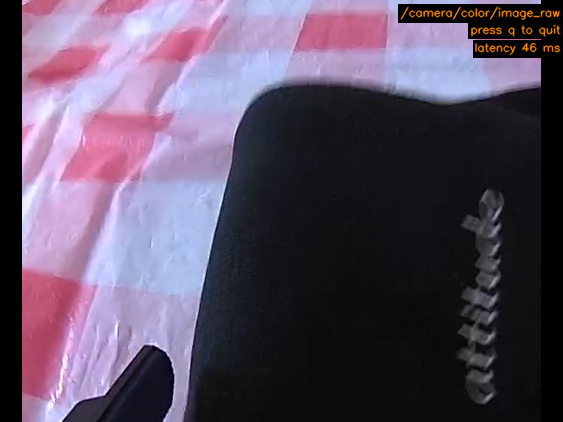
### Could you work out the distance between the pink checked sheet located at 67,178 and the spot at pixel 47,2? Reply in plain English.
The straight-line distance between the pink checked sheet located at 67,178 and the spot at pixel 47,2 is 30.7 cm.

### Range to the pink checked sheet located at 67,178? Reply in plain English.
Measured from the camera, the pink checked sheet located at 67,178 is 23.5 cm away.

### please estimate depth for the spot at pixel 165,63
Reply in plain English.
In camera coordinates, the spot at pixel 165,63 has a depth of 29.5 cm.

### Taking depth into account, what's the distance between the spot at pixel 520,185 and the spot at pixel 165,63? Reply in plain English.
Straight-line distance, the spot at pixel 520,185 to the spot at pixel 165,63: 24.0 cm.

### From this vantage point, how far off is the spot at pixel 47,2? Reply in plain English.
From where the picture was taken, the spot at pixel 47,2 is about 41.8 cm away.

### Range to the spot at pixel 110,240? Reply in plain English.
From the lens, the spot at pixel 110,240 is about 20.1 cm away.

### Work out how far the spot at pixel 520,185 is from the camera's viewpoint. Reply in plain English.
From the lens, the spot at pixel 520,185 is about 13.8 cm away.

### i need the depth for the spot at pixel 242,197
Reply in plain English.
Looking through the camera, the spot at pixel 242,197 is about 15.1 cm away.

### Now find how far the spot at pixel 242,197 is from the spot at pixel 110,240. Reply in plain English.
From the spot at pixel 110,240 to the spot at pixel 242,197 it is 8.5 cm.

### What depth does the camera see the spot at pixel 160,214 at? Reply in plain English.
The photo places the spot at pixel 160,214 at a depth of 20.6 cm.

